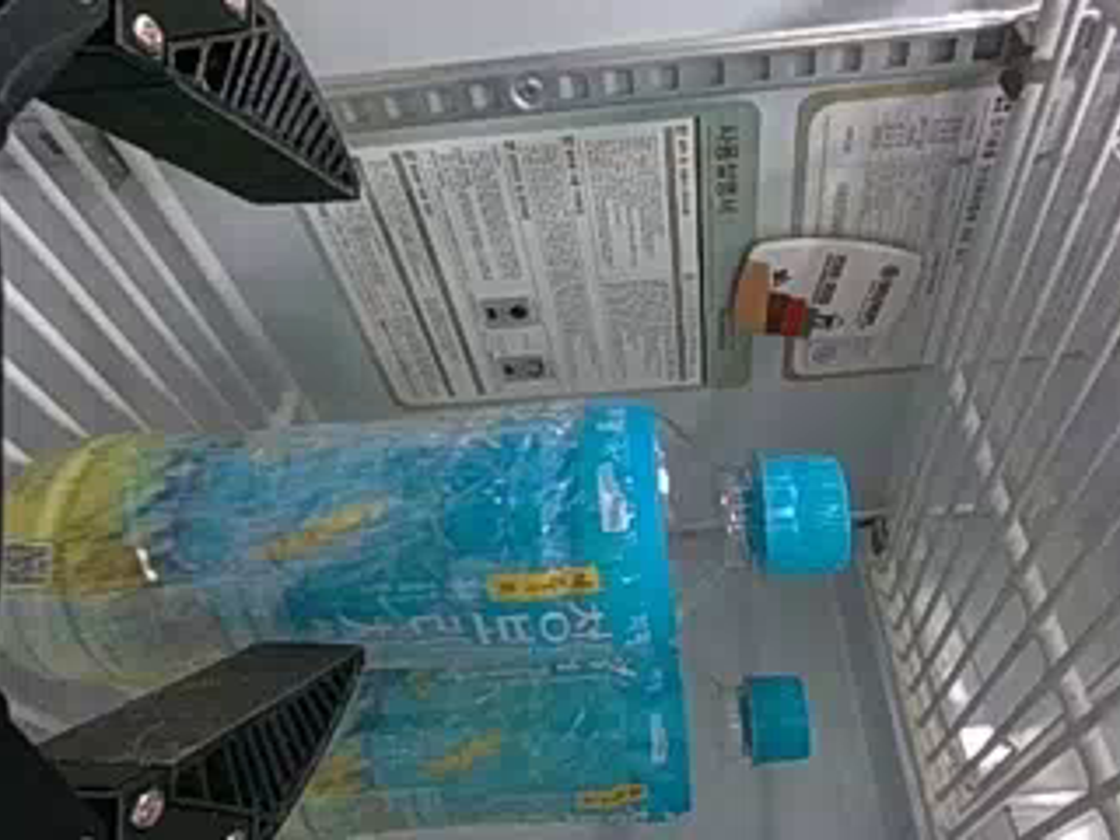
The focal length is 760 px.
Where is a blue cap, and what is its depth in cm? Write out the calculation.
Location: (771, 694)
Edge pixels: (744, 722), (807, 715)
Size in the image = sqrt((807 - 744)^2 + (722 - 715)^2) = 63 px
Real size: about 2.3 cm
Distance = focal length * real size / size in the image = 760 * 2.3 / 63 = 27.7 cm
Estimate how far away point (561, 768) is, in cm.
25.9
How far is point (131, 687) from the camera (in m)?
0.190
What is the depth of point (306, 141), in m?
0.149
